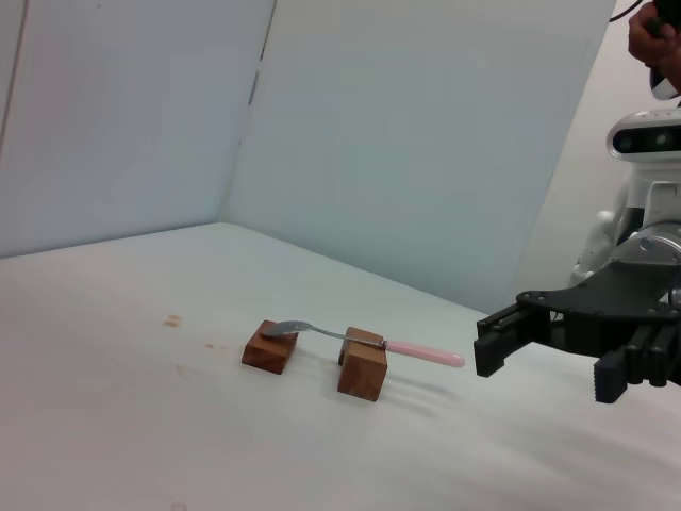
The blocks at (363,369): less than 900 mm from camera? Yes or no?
Yes.

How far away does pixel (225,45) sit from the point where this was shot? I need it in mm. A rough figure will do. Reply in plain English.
761 mm, roughly.

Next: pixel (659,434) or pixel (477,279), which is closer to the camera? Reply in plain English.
Going with pixel (659,434).

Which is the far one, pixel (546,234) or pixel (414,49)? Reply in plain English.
Pixel (546,234) is further away.

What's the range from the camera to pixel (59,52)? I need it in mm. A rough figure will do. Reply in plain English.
It's roughly 521 mm from the lens.

